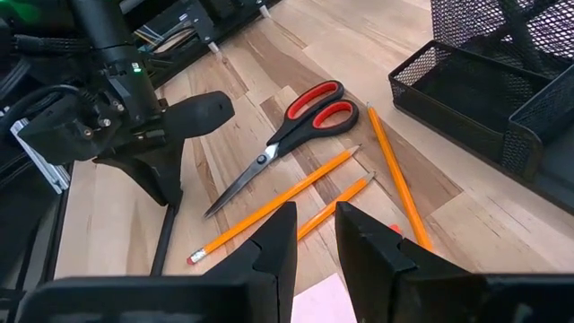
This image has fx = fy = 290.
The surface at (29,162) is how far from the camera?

53.0 centimeters

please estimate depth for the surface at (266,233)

7.7 centimeters

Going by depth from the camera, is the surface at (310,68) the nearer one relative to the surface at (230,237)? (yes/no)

no

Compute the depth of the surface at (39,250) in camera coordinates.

195.8 centimeters

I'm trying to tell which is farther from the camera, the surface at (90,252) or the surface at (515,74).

the surface at (90,252)

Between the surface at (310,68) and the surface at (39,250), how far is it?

246.8 centimeters

